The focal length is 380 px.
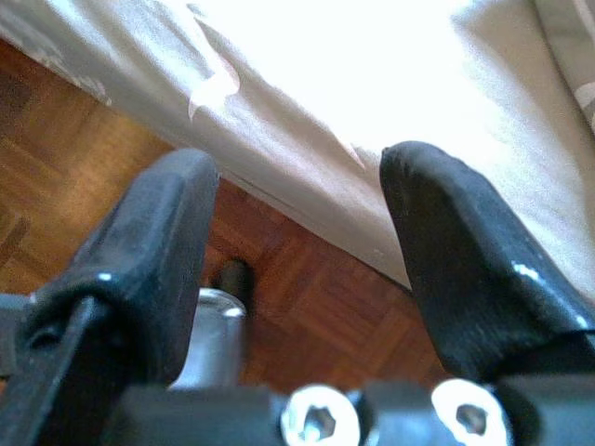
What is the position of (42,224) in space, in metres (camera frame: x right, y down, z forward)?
(-0.635, 0.017, 0.940)

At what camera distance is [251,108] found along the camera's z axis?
269 mm

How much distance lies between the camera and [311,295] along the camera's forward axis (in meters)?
0.95

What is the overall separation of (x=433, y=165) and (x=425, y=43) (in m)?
0.21

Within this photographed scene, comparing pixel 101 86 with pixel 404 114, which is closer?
pixel 404 114

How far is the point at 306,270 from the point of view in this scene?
37.06 inches

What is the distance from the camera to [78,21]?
282mm

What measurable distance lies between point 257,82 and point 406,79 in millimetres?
100

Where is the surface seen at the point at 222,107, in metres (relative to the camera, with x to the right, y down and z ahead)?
(-0.053, -0.081, 0.276)

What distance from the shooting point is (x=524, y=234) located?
6.0cm

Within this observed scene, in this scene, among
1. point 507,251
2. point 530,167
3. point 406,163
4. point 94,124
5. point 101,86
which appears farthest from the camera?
point 94,124

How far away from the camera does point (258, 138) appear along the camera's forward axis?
0.28 m

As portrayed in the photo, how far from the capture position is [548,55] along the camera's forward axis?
240 mm

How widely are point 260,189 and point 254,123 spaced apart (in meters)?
0.07

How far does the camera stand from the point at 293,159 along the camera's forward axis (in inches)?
10.96

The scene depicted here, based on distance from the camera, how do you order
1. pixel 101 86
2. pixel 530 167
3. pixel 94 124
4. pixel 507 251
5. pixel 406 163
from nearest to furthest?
pixel 507 251 → pixel 406 163 → pixel 530 167 → pixel 101 86 → pixel 94 124

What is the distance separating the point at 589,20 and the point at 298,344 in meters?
0.88

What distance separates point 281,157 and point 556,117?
0.18m

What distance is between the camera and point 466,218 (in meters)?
0.06

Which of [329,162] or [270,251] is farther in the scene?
[270,251]

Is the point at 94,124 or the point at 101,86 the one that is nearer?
the point at 101,86

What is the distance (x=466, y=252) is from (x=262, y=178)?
0.854ft

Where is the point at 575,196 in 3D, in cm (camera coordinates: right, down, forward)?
(17.7, -1.3, 23.4)
